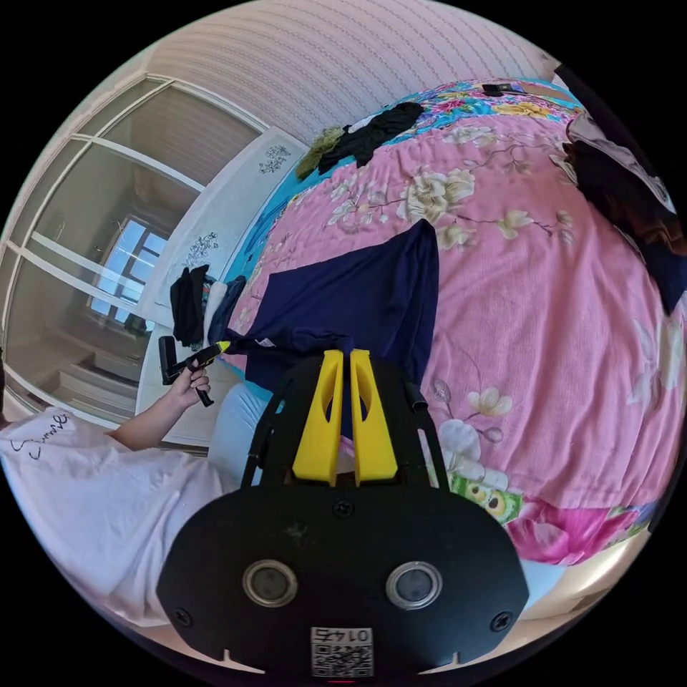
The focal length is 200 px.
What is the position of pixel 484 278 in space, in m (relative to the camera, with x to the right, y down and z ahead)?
(0.175, -0.086, 0.197)

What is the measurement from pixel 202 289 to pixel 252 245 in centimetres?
57.7

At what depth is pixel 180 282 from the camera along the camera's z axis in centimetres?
71.6

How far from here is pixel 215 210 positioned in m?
1.062

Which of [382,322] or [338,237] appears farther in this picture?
[338,237]

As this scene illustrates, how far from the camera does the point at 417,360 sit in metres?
0.227

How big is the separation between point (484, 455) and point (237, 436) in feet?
1.740

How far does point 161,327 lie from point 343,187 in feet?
4.464

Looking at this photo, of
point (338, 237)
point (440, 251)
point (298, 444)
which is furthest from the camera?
point (338, 237)

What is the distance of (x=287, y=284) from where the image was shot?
0.507 m

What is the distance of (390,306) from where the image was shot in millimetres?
265

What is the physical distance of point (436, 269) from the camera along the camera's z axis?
242 millimetres

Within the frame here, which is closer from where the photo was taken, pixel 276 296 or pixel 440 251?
pixel 440 251

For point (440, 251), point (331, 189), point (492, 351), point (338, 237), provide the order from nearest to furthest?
point (492, 351) → point (440, 251) → point (338, 237) → point (331, 189)

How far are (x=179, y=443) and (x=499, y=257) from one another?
199.1 cm

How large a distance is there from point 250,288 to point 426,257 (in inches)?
27.08

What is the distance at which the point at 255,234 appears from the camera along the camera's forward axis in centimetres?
119.1

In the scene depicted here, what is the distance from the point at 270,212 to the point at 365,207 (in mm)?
1079

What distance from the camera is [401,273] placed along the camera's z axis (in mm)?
264

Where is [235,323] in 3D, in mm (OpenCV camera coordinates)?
(-415, -104, 722)

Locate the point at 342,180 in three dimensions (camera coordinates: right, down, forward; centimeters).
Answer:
(0.6, -59.4, 56.1)

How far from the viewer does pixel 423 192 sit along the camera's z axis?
317 mm

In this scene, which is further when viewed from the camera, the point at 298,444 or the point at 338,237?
the point at 338,237
